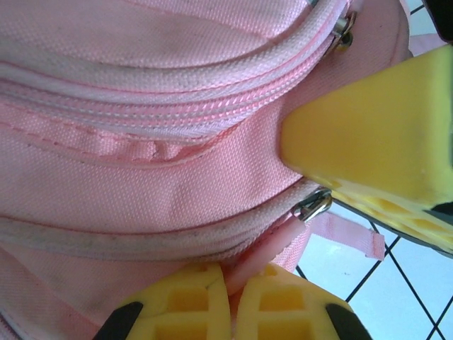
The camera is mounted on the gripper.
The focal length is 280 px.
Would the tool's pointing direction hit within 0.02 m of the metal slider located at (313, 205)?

nope

